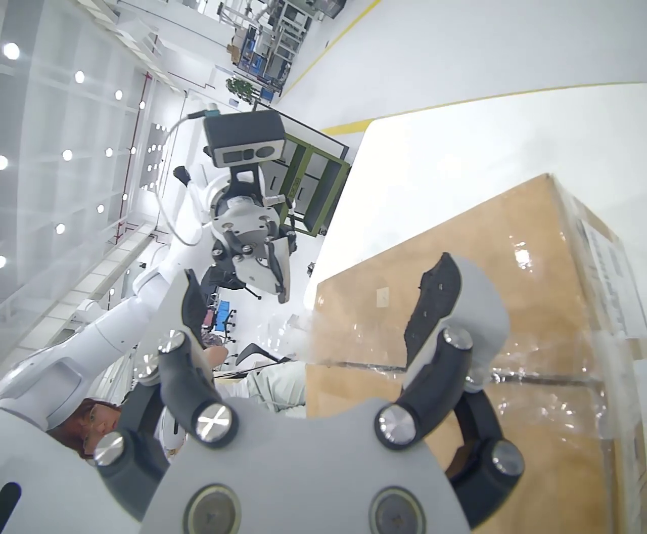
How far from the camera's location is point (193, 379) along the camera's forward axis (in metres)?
0.067

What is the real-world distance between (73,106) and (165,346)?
6.546 meters

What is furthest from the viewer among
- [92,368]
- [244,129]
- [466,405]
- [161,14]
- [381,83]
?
[161,14]

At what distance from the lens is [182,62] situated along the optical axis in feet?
18.434

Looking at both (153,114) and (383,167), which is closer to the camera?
(383,167)

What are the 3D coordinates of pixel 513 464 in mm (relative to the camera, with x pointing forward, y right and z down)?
(52, 50, 51)

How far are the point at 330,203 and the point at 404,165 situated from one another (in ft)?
4.657

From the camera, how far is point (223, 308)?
12.957 ft

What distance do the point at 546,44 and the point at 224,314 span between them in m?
4.297

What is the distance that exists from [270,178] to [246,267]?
6.032 ft

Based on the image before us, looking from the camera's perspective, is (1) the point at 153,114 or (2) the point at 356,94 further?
(1) the point at 153,114

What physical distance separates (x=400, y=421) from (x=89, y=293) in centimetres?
708.9

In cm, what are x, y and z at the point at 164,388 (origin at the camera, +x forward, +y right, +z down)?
(6.5, -4.1, 3.6)

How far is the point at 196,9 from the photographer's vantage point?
4.880 m

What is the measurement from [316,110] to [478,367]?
3530mm

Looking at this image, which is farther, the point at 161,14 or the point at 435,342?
the point at 161,14

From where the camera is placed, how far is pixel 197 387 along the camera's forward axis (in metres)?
0.065

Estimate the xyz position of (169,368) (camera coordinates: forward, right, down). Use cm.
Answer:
(7.0, -4.2, 3.3)

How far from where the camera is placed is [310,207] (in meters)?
2.098

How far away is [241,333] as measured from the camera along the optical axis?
3.606m

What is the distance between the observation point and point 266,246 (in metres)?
0.237

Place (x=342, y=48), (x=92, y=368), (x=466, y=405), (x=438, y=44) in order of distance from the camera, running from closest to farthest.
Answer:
(x=466, y=405), (x=92, y=368), (x=438, y=44), (x=342, y=48)

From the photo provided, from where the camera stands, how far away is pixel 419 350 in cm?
7.9
